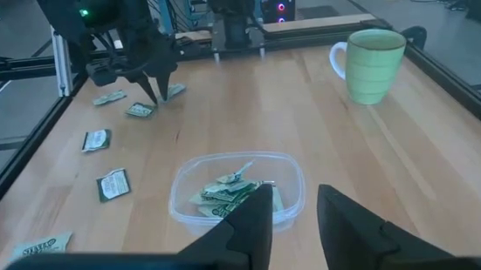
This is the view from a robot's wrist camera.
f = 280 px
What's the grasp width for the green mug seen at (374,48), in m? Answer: I'd estimate 0.12 m.
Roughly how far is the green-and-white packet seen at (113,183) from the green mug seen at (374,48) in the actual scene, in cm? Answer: That's roughly 42 cm.
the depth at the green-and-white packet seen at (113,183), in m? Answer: That's 0.39 m.
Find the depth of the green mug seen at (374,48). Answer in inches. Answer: Somewhere near 17 in.
